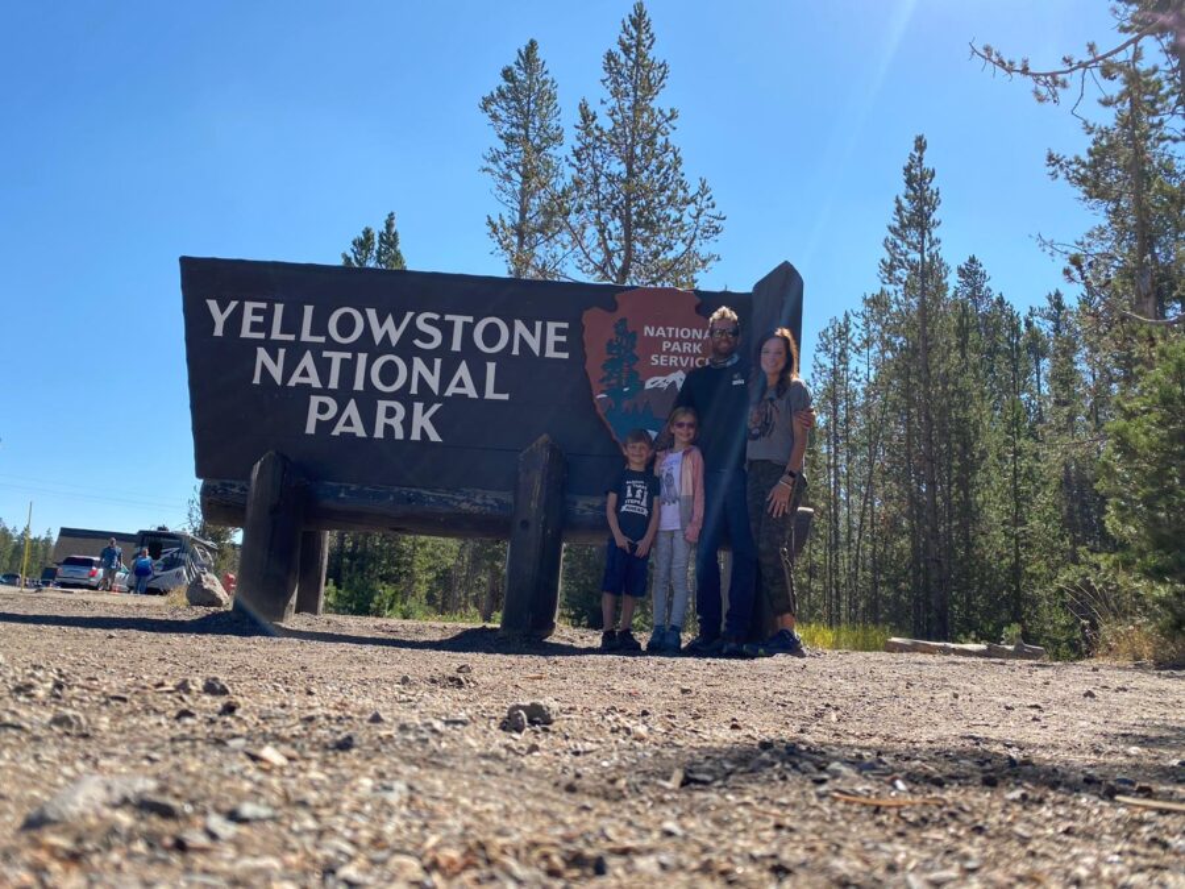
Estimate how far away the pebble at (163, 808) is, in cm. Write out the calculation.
Edge pixels: (134, 799), (186, 815)
Actual size ≈ 8.7 cm
Size in the image = √((186 - 134)² + (815 - 799)²) = 54 px
Focal length ≈ 950 px
Depth = focal length × actual size / size in the image = 950 × 8.7 / 54 = 153.1 cm
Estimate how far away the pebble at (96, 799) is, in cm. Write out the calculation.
Edge pixels: (20, 828), (147, 778)
Actual size ≈ 22.0 cm
Size in the image = √((147 - 20)² + (828 - 778)²) = 136 px
Depth = focal length × actual size / size in the image = 950 × 22.0 / 136 = 153.7 cm
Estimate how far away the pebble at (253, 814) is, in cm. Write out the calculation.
Edge pixels: (225, 814), (275, 814)
Actual size ≈ 8.3 cm
Size in the image = 275 - 225 = 50 px
Depth = focal length × actual size / size in the image = 950 × 8.3 / 50 = 157.7 cm
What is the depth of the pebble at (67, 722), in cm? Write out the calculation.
Edge pixels: (51, 716), (86, 728)
Actual size ≈ 8.6 cm
Size in the image = √((86 - 51)² + (728 - 716)²) = 37 px
Depth = focal length × actual size / size in the image = 950 × 8.6 / 37 = 220.8 cm
